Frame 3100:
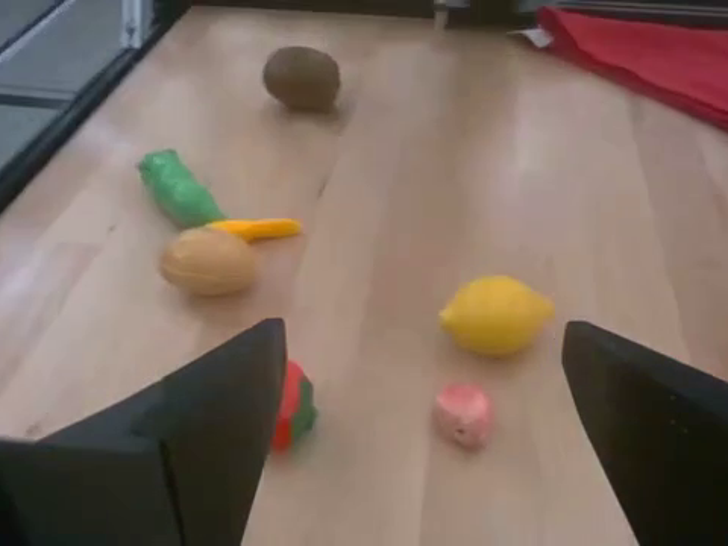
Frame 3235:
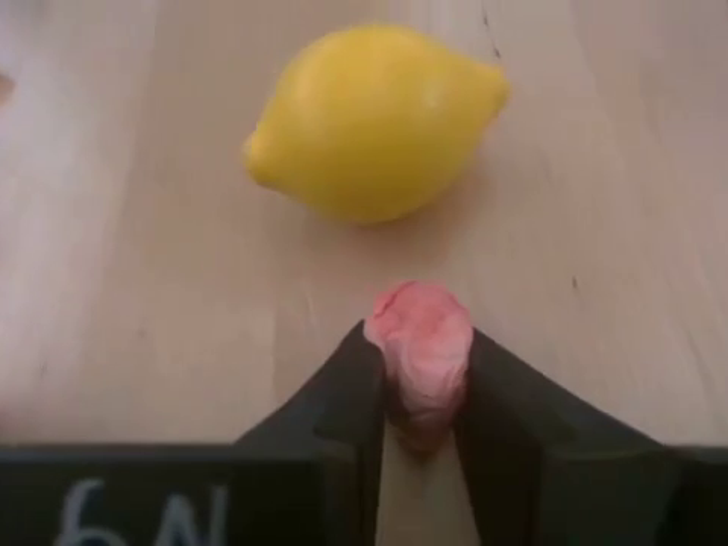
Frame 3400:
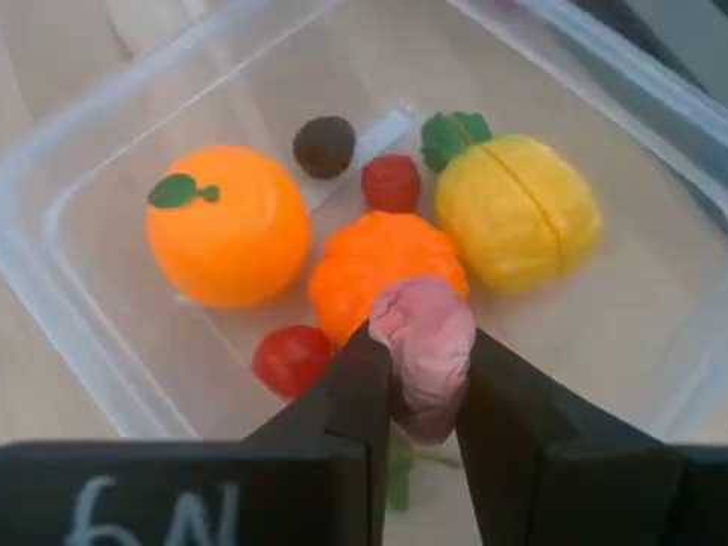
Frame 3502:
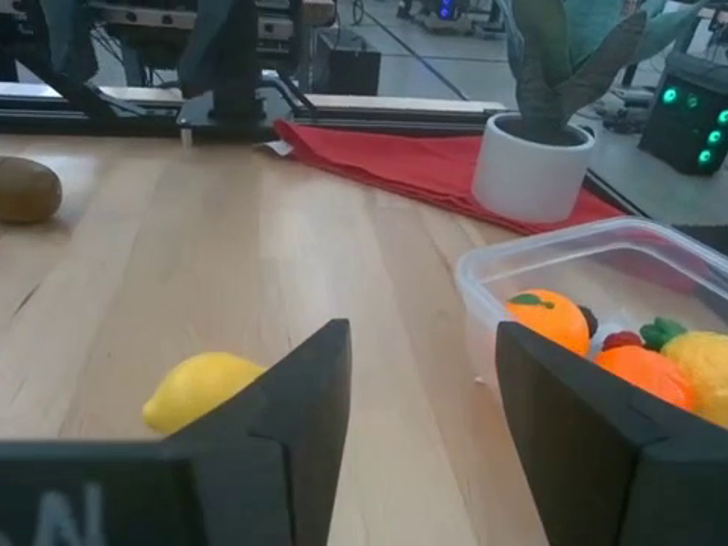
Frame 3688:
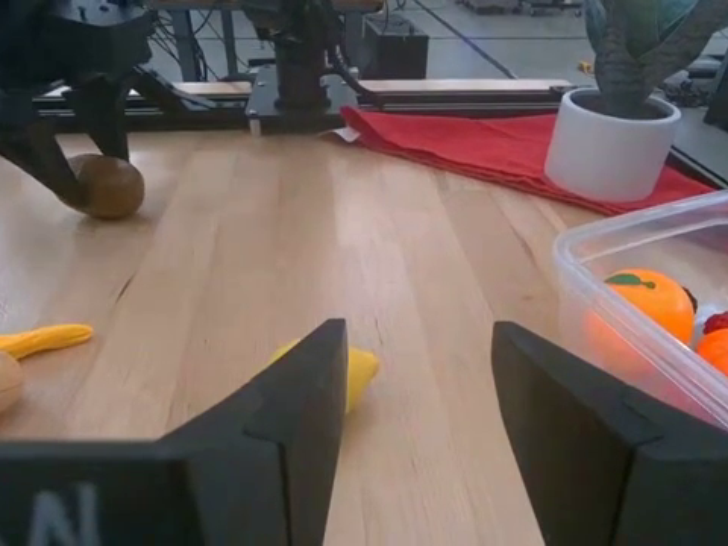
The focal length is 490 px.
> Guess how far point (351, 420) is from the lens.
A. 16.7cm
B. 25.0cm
B.
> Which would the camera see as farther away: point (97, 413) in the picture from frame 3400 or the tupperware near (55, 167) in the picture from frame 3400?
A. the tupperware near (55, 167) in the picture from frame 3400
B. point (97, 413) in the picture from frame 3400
A.
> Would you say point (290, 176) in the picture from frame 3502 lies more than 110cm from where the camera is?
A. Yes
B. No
B.
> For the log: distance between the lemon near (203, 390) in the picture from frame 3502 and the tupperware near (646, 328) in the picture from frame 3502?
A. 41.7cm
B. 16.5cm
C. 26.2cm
C.
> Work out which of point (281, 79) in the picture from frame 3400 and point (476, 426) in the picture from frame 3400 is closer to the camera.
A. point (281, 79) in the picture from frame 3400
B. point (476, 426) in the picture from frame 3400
B.
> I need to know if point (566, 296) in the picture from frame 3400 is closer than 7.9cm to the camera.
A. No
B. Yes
A.
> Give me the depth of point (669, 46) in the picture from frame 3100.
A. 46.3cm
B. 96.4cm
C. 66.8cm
A.
